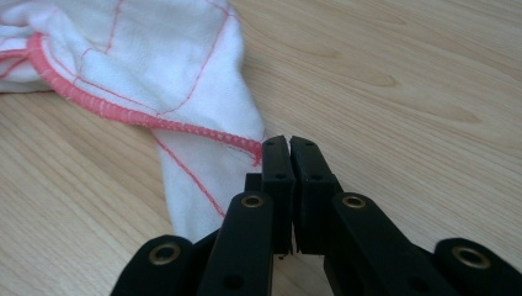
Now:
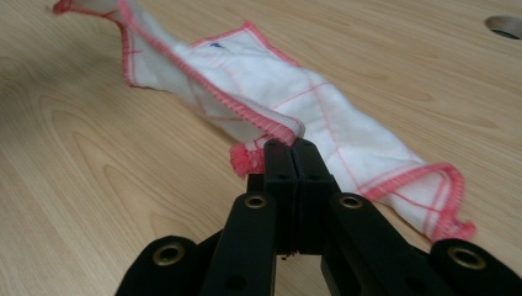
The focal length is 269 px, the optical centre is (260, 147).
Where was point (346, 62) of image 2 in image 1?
[286, 34]
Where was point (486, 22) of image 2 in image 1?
out of view
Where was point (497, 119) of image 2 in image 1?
[479, 108]
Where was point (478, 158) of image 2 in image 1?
[454, 169]
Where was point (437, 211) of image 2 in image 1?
hidden
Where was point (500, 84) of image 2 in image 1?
[482, 58]
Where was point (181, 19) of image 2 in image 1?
out of view
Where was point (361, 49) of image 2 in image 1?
[307, 16]
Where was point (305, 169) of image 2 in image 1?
on the gripper
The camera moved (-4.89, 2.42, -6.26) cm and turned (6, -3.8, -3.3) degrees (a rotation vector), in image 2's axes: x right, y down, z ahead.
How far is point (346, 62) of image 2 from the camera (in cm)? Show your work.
Same point in image 1: (286, 34)
Lens distortion: small
Without the rotation = (286, 34) rotated by (-6, 3.8, 3.3) degrees = (308, 67)
Parallax in x = 308 - 346 = -38 px
Pixels from centre = 308 - 260 = 48 px
Depth = (focal length * move right - pixels from centre * move ahead) / parallax = (269 * (-4.89) - 48 * (-6.26)) / (-38) = (-1315.41 - (-300.48)) / (-38) = -1014.93 / (-38) = 26.7 cm
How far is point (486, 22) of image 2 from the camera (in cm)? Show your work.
Same point in image 1: out of view, so can't triangulate
Estimated depth ~ 30.6 cm
